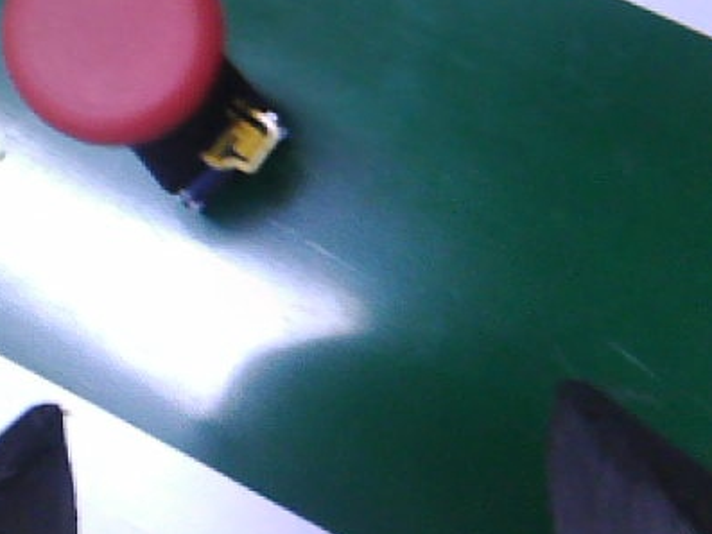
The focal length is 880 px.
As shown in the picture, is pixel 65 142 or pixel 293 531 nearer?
pixel 65 142

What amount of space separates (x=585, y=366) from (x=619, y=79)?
0.230 ft

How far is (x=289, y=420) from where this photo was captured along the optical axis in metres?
0.210

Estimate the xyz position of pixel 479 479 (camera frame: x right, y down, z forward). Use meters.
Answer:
(0.029, 0.049, 0.209)

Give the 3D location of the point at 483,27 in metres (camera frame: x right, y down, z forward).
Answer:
(0.032, -0.060, 0.218)

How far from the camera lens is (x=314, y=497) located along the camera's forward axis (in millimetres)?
209

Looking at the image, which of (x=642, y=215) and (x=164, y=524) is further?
(x=164, y=524)

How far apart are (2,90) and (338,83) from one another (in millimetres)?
85

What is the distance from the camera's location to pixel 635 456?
0.096 m

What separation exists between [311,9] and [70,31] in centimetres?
9.7

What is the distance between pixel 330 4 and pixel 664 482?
159mm

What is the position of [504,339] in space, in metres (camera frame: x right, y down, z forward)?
(0.035, 0.017, 0.212)

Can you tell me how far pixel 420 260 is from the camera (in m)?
0.213

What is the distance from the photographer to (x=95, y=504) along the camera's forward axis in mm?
279

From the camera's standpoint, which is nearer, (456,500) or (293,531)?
(456,500)

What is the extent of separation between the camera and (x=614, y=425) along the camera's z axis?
0.104m

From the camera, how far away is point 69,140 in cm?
21.5

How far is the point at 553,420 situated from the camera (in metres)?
0.118

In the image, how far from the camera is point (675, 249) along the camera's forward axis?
214 millimetres

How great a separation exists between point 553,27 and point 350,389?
0.335ft

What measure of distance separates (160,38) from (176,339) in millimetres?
97
